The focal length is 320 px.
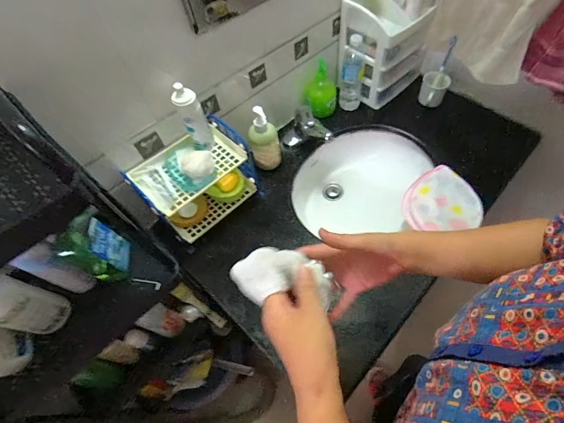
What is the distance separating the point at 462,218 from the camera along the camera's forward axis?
0.72 metres

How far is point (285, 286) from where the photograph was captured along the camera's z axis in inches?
13.19

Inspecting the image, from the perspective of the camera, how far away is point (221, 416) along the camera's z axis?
4.072 feet

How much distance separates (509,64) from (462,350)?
2.367 feet

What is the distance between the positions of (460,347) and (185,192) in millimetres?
571

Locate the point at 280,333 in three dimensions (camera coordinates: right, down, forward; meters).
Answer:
(0.000, 0.117, 0.307)

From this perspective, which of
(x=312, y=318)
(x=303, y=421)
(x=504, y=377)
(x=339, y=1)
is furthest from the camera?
(x=339, y=1)

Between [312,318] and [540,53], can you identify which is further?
[540,53]

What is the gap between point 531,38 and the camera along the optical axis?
2.044ft

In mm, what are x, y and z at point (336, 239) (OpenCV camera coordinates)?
(68, 34, 389)

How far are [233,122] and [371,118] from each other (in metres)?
0.46

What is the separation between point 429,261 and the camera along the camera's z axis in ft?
1.33

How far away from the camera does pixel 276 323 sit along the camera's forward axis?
0.31 m

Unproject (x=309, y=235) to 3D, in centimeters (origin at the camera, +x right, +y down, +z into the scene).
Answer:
(7.1, 5.9, 77.8)

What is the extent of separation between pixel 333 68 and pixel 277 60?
22.3cm

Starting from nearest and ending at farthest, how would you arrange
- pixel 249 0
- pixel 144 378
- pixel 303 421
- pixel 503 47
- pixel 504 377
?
pixel 504 377 < pixel 303 421 < pixel 503 47 < pixel 144 378 < pixel 249 0

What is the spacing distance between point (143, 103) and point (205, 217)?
0.916 ft

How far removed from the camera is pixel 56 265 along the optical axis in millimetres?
559

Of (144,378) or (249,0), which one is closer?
(144,378)

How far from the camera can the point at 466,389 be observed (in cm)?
23.6

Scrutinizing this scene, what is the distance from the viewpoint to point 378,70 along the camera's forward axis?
0.89m

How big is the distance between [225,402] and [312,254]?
109.1 centimetres
